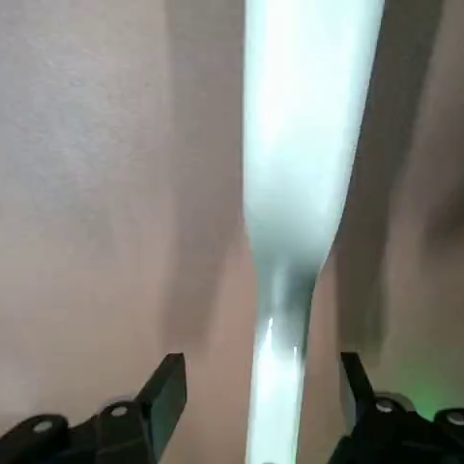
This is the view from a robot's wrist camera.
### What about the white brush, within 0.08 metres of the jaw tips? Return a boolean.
false

